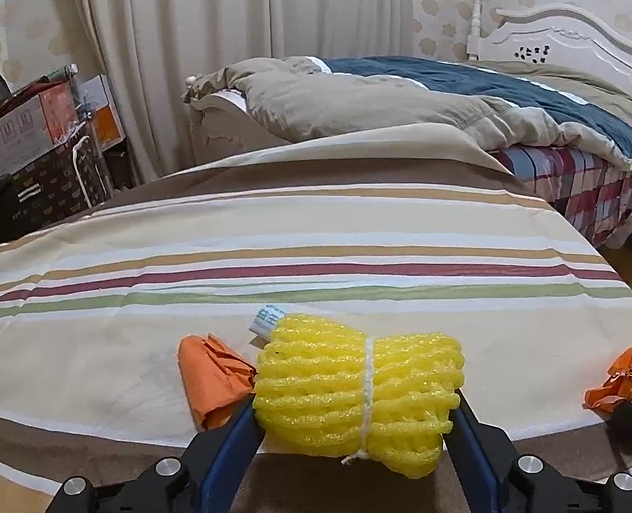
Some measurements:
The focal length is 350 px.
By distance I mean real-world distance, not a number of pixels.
Query: what is distance between the spot at (354,342) and the spot at (191,509)
Result: ~7 cm.
Query: What distance is the spot at (313,413) from the camera at?
Result: ~9 cm.
Query: How far off is the spot at (313,413) from the spot at (406,488)?
Result: ~6 cm.
Query: Let me know the depth of the spot at (441,475).
Result: ~11 cm.
Query: Distance from camera: which is greater, the spot at (81,394) or the spot at (222,492)?
Result: The spot at (81,394).
Query: Which object, the spot at (191,509) or the spot at (406,488), has more distance to the camera?
Result: The spot at (406,488).
